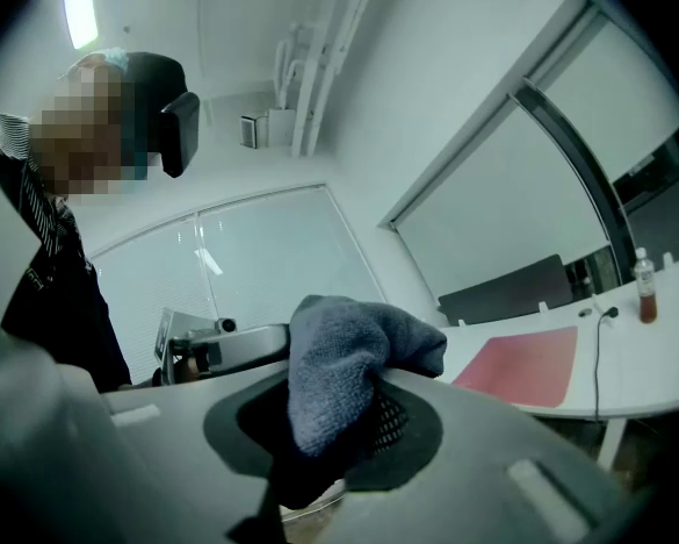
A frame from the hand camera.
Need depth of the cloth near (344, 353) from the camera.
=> Around 7.6 cm
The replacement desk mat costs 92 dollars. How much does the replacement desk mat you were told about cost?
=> The replacement desk mat costs 92 dollars.
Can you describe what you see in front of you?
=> A blue-grey cloth is bunched up in the foreground, with a person in dark clothing on the left and a white desk holding a reddish mat and a bottle on the right.
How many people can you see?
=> Just one
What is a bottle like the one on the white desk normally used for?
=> Holding a drink
